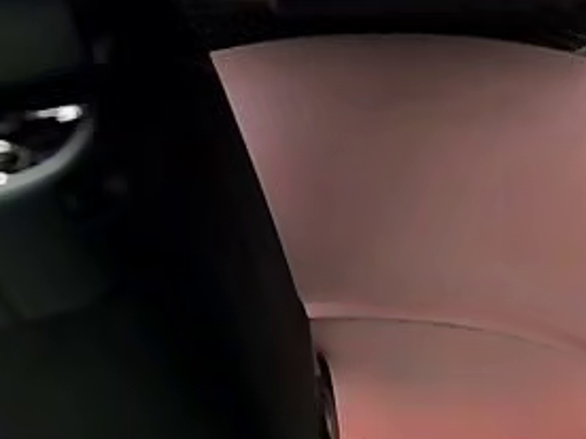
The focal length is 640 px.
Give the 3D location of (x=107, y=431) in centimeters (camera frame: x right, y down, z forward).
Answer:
(-1.6, 1.8, 5.7)

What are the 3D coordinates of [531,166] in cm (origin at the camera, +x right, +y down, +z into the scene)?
(3.2, -0.7, 8.2)

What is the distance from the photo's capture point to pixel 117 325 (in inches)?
2.02

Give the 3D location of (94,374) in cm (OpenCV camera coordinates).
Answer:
(-1.6, 1.3, 5.4)

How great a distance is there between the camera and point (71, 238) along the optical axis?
0.155ft

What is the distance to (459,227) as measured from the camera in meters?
0.09

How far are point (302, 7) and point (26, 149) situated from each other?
0.03m

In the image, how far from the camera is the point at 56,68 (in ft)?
0.16

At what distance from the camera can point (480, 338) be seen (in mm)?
119

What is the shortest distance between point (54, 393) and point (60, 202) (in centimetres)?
1.8

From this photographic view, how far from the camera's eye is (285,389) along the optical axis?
0.214 feet

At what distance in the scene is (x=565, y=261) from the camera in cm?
8.6

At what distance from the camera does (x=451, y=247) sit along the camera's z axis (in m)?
0.09

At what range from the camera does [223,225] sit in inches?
2.25
